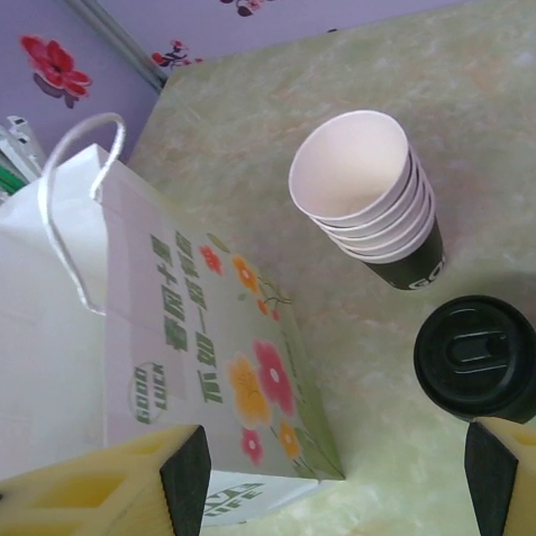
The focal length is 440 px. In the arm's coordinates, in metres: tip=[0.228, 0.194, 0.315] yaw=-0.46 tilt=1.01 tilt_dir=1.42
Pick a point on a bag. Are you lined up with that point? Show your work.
Bag: at (119, 325)
Where the gripper would land if it went straight down: (513, 486)
Offset right in the image ≈ -0.140 m
Offset up in the image ≈ 0.069 m
Image right, in the arm's axes = (cos(yaw), sin(yaw)) = (cos(-0.46), sin(-0.46)) = (0.896, -0.444)
Image up, in the arm's axes = (-sin(yaw), cos(yaw)) = (0.444, 0.896)
Move = offset right * image right + offset up * image up = -0.140 * (0.896, -0.444) + 0.069 * (0.444, 0.896) = (-0.095, 0.124) m
Target = tip + move = (0.228, 0.194) + (-0.095, 0.124) = (0.133, 0.318) m
Length of the move = sqrt((-0.095)^2 + 0.124^2) = 0.156 m
Lined up (within 0.02 m)? 0.156 >= 0.02, so no
